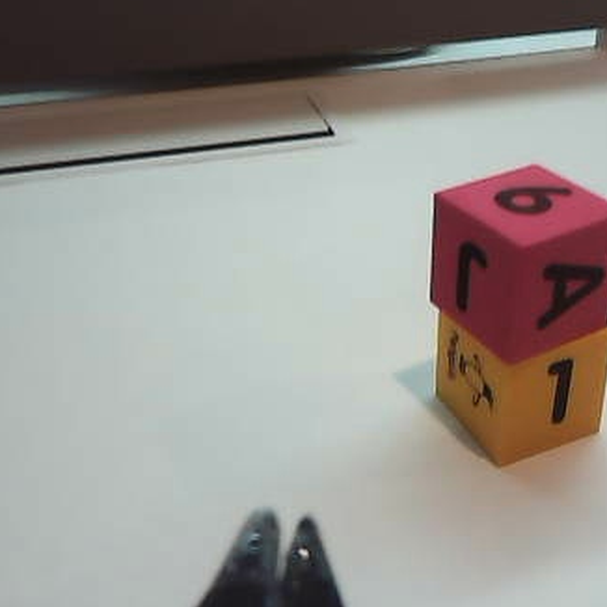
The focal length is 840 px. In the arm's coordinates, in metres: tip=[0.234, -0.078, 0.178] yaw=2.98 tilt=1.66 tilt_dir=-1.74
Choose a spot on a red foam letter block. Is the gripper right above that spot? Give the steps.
Red foam letter block: at (527, 244)
Where the gripper would land: below the picture
Error right in the picture: about 0.061 m
Error up in the picture: about 0.187 m
Picture right, in the arm's axes = (cos(yaw), sin(yaw)) = (cos(2.98), sin(2.98)) = (-0.987, 0.161)
Picture up, in the arm's axes = (-sin(yaw), cos(yaw)) = (-0.161, -0.987)
Move = error right * picture right + error up * picture up = 0.061 * (-0.987, 0.161) + 0.187 * (-0.161, -0.987) = (-0.090, -0.175) m
Goal = tip + move = (0.234, -0.078) + (-0.090, -0.175) = (0.144, -0.253) m
Length of the move = sqrt((-0.090)^2 + (-0.175)^2) = 0.197 m
Lined up (within 0.02 m)? 0.197 >= 0.02, so no
